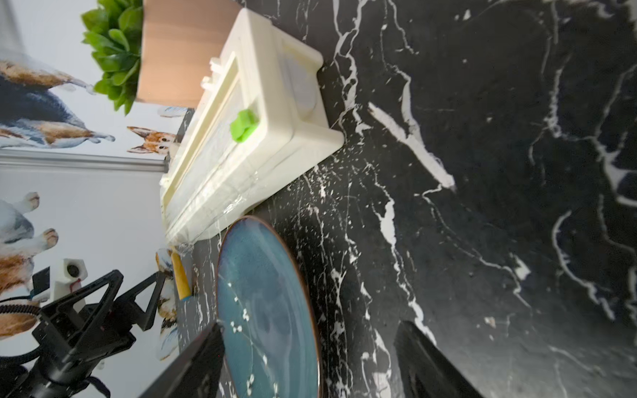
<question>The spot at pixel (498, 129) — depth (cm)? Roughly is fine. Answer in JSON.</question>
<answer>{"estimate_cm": 12}</answer>
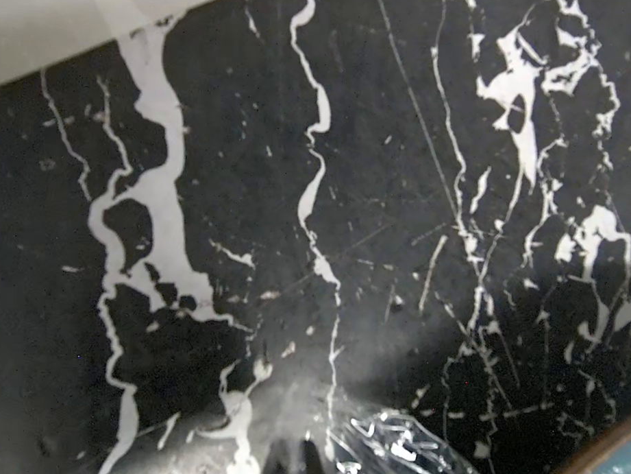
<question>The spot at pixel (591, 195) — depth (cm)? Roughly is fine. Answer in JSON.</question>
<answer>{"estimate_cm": 14}</answer>
